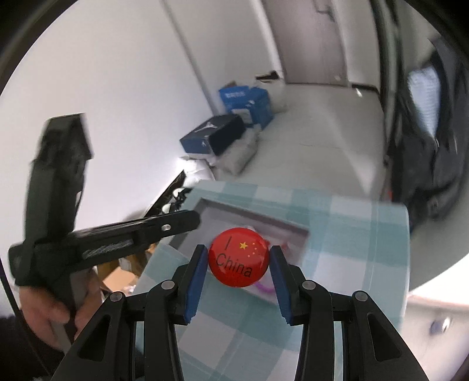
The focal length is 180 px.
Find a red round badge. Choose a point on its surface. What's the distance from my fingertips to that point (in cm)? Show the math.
Where the fingertips would meet: at (240, 252), depth ≈ 12.9 cm
Red round badge: at (238, 254), depth ≈ 11.5 cm
Ahead = object depth − fingertip depth = 11.5 − 12.9 = -1.4 cm
Right of the fingertips ≈ -0.2 cm
Down from the fingertips ≈ -0.3 cm
Total distance = √(ahead² + right² + down²) = √((-1.4)² + (-0.2)² + (-0.3)²) = 1.4 cm
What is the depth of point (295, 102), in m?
1.500
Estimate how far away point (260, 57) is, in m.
1.507
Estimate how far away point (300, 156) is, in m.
1.001
